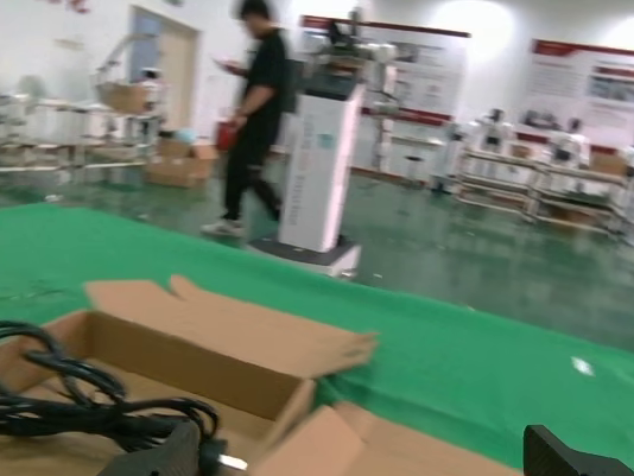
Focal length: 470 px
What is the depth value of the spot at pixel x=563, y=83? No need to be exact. Around 593 centimeters.
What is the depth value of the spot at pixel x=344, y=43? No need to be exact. Around 247 centimeters.
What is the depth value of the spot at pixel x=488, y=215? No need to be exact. Around 569 centimeters.
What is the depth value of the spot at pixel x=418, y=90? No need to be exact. Around 633 centimeters.
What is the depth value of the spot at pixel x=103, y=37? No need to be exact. Around 541 centimeters.
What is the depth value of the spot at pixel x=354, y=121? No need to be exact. Around 259 centimeters.
